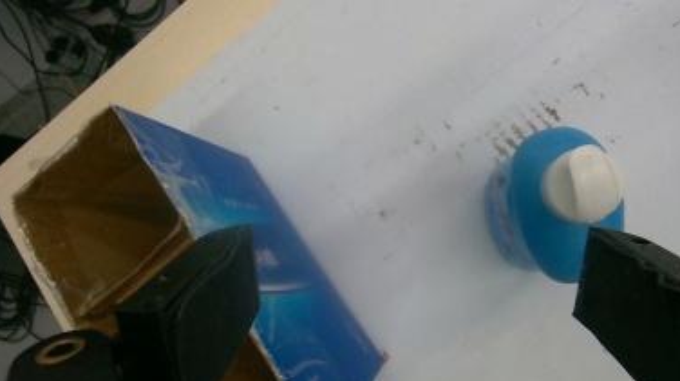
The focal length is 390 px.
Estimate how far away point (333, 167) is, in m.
0.391
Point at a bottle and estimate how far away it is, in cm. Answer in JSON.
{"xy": [556, 186], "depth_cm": 17.2}
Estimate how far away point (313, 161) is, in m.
0.395
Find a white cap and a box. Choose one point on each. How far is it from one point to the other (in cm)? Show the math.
White cap: pixel (583, 181), depth ≈ 16.3 cm
Box: pixel (140, 188), depth ≈ 34.0 cm
Offset in the image plane ≈ 29.2 cm
Depth offset = 34.0 − 16.3 = 17.7 cm
Total distance = √(offset in the image plane² + depth offset²) = √(29.2² + 17.7²) = 34.1 cm
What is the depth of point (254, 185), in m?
0.366
